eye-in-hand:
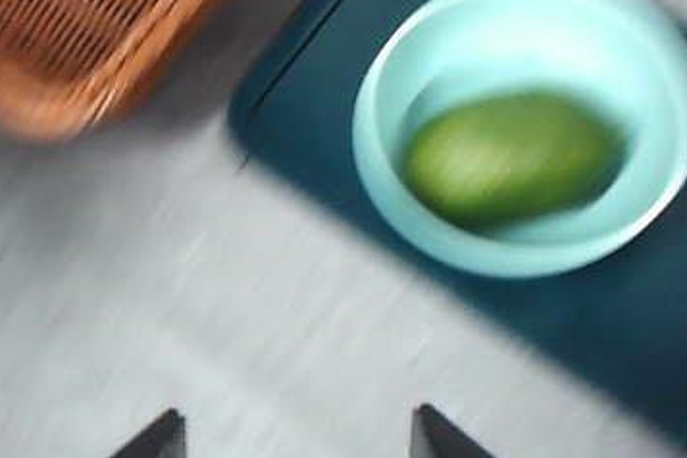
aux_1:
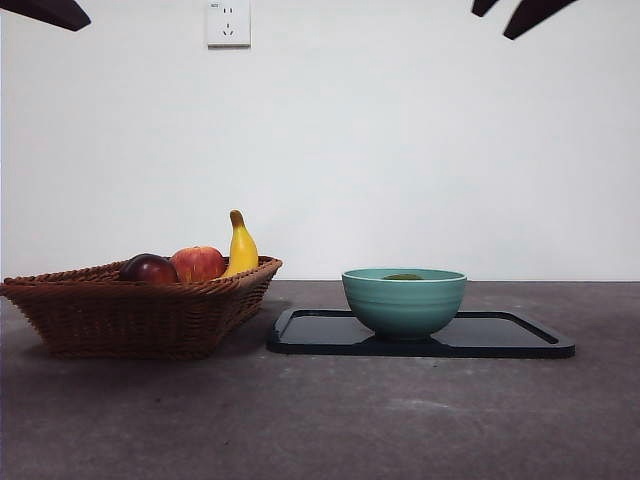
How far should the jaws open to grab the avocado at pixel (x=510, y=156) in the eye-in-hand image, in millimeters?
Just about 48 millimeters.

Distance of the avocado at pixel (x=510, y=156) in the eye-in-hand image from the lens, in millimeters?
Somewhere near 320 millimeters.

